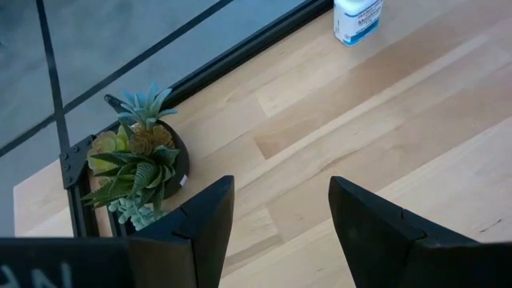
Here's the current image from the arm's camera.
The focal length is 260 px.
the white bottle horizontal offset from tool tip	9.9 cm to the right
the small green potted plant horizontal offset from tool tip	12.7 cm to the left
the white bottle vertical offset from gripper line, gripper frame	9.9 cm up
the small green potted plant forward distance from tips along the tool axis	13.4 cm
